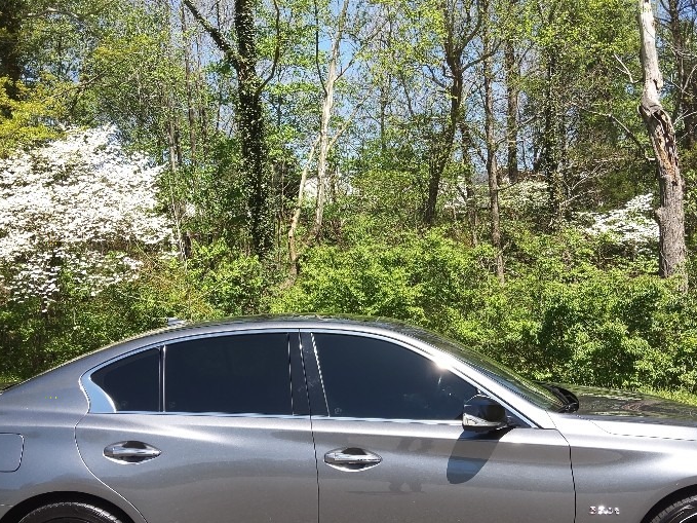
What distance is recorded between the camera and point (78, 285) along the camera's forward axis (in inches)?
601

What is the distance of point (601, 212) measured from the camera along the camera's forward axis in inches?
996

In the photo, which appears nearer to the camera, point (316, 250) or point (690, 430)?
point (690, 430)

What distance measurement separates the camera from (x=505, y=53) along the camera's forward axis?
2219cm

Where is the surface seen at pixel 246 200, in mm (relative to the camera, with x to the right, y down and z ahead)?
(-2809, -1673, 21933)

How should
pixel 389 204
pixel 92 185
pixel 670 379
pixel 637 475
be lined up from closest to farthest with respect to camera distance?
pixel 637 475
pixel 670 379
pixel 92 185
pixel 389 204

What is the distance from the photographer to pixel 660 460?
367cm

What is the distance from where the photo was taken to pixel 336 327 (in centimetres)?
411

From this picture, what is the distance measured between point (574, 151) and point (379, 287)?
59.7 feet

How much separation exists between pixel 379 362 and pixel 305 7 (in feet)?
70.4

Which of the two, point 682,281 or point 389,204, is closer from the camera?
point 682,281

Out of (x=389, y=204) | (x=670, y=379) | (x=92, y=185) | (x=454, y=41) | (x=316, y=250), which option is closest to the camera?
(x=670, y=379)

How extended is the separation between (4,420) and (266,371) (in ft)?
4.37

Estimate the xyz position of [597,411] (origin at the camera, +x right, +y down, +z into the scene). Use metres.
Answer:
(1.31, 0.79, 4.11)

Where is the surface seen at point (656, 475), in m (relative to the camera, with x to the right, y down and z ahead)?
(1.44, 1.00, 3.64)

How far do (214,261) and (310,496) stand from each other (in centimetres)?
1068

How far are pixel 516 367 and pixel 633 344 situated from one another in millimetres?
1683

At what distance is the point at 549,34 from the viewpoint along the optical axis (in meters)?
19.9

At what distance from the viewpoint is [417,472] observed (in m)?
3.68

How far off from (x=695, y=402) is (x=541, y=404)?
240 inches

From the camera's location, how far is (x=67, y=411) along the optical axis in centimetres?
396

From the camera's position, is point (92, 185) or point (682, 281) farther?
point (92, 185)

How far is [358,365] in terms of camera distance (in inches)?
157
